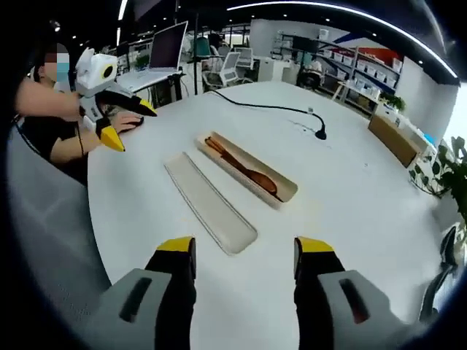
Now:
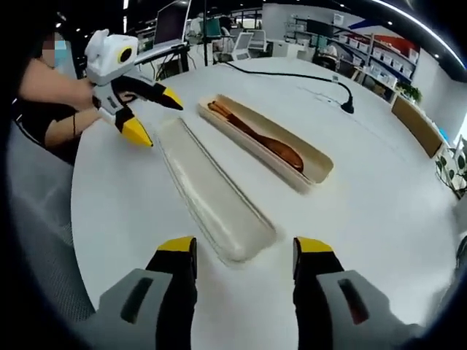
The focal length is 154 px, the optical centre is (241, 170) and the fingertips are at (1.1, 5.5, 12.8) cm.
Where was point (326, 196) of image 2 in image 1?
[297, 211]
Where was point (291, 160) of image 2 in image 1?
[268, 187]
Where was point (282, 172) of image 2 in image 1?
[262, 195]
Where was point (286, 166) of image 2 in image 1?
[263, 191]
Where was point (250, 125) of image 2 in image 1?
[240, 161]
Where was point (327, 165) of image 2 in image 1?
[293, 189]
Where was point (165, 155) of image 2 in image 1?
[175, 181]
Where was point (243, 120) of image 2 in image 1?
[234, 156]
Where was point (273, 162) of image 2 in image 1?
[255, 188]
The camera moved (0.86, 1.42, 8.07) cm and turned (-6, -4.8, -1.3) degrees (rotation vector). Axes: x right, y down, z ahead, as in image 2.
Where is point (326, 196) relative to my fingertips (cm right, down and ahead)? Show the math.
Same point in image 1: (297, 211)
Lens distortion: too large to triangulate
Depth by eye ~ 15.8 cm
Right of the camera ~ 9.9 cm
Down from the camera ~ 3.0 cm
Offset = (right, down, depth) - fingertips = (9.9, 3.0, 15.8) - (1.1, 5.5, 12.8) = (8.8, -2.5, 3.0) cm
Between the fingers? no
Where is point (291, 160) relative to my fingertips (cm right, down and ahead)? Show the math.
Same point in image 1: (268, 187)
Lens distortion: small
With the camera's turn undone = (268, 187) rotated by (6, 4.8, 1.3) degrees = (281, 172)
Parallax in y = 172 - 160 = 12 px
Pixels from centre = 172 - 170 = 2 px
Depth = (focal length * move down - pixels from centre * move ahead) / parallax = (154 * 1.42 - 2 * 8.07) / 12 = (218.68 - 16.14) / 12 = 202.54 / 12 = 16.9 cm
Right of the camera ~ 5.7 cm
Down from the camera ~ -1.1 cm
Offset = (right, down, depth) - fingertips = (5.7, -1.1, 16.9) - (1.1, 5.5, 12.8) = (4.6, -6.6, 4.1) cm
Between the fingers? no
